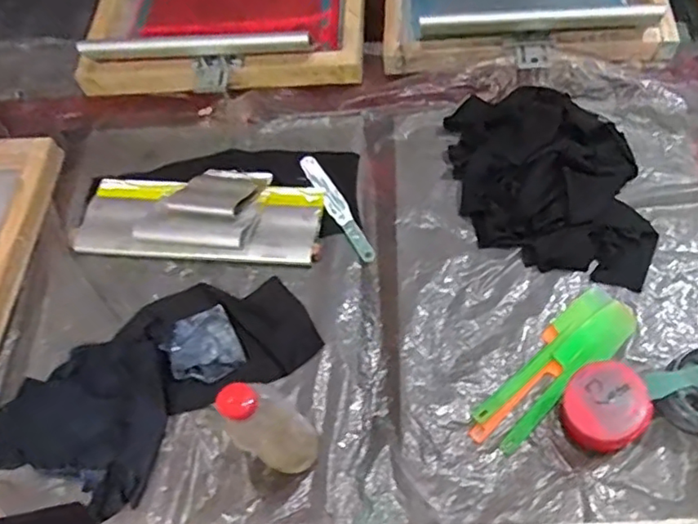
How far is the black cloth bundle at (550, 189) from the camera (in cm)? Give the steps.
Edges: (451, 173), (638, 173)
Actual size ≈ 26.3 cm
Apparent size = 638 - 451 = 187 px
Focal length ≈ 570 px
Depth = focal length * actual size / apparent size = 570 * 26.3 / 187 = 80.2 cm
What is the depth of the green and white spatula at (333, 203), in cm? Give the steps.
Edges: (302, 157), (373, 260)
Actual size ≈ 18.7 cm
Apparent size = sqrt((373 - 302)^2 + (260 - 157)^2) = 125 px
Depth = focal length * actual size / apparent size = 570 * 18.7 / 125 = 85.3 cm
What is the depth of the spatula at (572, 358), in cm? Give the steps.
Edges: (500, 444), (636, 316)
Actual size ≈ 23.4 cm
Apparent size = sqrt((636 - 500)^2 + (444 - 316)^2) = 187 px
Depth = focal length * actual size / apparent size = 570 * 23.4 / 187 = 71.3 cm
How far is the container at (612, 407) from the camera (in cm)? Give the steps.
Edges: (559, 407), (653, 407)
Actual size ≈ 10.9 cm
Apparent size = 653 - 559 = 94 px
Depth = focal length * actual size / apparent size = 570 * 10.9 / 94 = 66.1 cm
